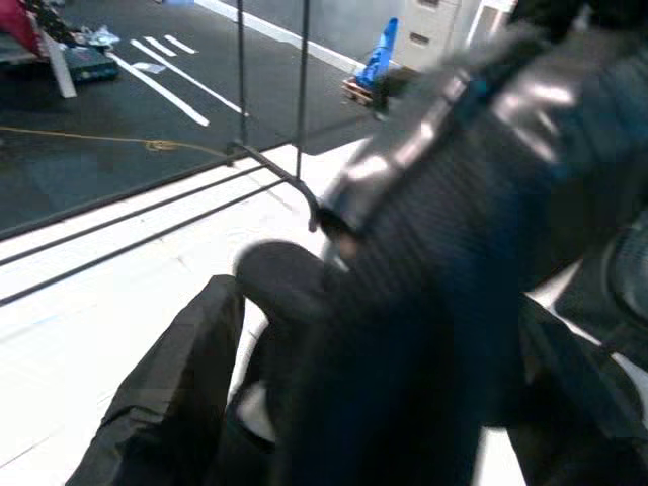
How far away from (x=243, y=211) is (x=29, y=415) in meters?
0.733

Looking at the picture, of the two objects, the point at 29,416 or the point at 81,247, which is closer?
the point at 29,416

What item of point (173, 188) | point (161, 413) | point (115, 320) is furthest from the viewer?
point (173, 188)

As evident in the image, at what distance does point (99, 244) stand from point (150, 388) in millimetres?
1178

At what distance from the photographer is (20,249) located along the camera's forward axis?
104.0cm

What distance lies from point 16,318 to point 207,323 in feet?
3.508

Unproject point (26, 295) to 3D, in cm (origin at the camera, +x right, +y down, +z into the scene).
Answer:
(-69.3, 12.0, 93.9)

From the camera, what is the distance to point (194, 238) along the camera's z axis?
1.163 m

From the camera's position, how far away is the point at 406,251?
8.1 centimetres

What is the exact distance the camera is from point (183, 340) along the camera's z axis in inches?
2.91

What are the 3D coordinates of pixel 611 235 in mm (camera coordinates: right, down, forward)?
(65, -2, 95)

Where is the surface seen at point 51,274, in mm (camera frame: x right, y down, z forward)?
(-676, 78, 996)

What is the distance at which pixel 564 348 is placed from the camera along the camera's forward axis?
0.075 m

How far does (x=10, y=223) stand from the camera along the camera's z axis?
1.096 metres

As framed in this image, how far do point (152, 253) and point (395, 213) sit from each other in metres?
1.123

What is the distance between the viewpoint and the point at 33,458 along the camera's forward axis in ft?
2.367

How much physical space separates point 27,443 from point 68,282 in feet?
1.227

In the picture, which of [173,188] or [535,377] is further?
[173,188]

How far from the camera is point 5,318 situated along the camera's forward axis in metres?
0.899

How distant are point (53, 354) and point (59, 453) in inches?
8.30

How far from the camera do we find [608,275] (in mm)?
864

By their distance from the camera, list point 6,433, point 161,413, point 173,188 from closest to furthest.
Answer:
point 161,413 → point 6,433 → point 173,188

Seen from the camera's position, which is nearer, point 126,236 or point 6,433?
point 6,433
